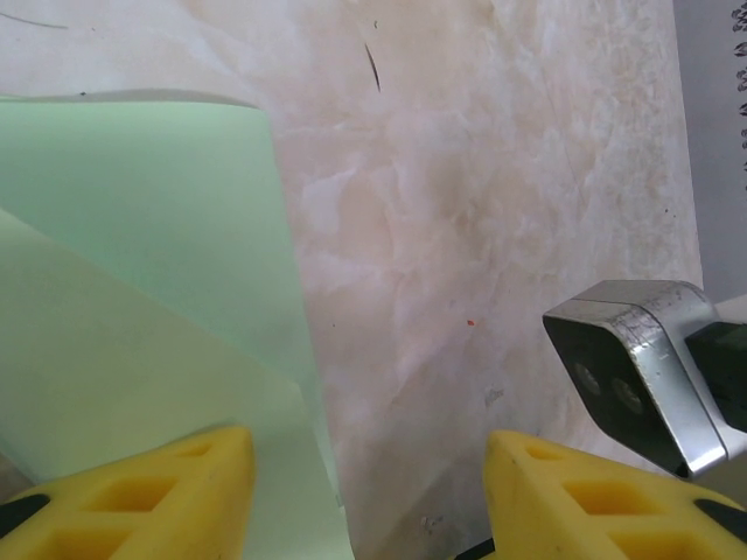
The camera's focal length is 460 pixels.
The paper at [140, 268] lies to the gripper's left.
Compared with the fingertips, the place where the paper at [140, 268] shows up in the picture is higher.
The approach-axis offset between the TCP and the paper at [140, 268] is 1cm.
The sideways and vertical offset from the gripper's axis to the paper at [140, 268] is 4cm to the left and 4cm up.
